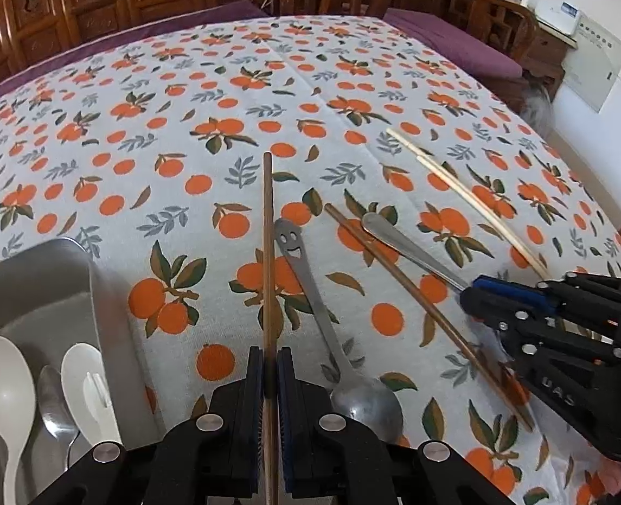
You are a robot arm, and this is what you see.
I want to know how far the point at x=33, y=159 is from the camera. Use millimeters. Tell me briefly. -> The depth of the point at x=33, y=159 is 253 mm.
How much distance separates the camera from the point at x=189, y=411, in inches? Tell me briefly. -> Along the camera's viewing axis, the point at x=189, y=411 is 5.9 in out.
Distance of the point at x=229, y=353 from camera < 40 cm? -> Yep
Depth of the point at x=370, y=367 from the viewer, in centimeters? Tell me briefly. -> The point at x=370, y=367 has a depth from the camera of 17.4 cm.
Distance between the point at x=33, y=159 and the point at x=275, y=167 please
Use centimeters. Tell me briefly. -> The Euclidean distance from the point at x=33, y=159 to the point at x=275, y=167 measures 26.3 cm.
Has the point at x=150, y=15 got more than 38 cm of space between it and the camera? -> Yep
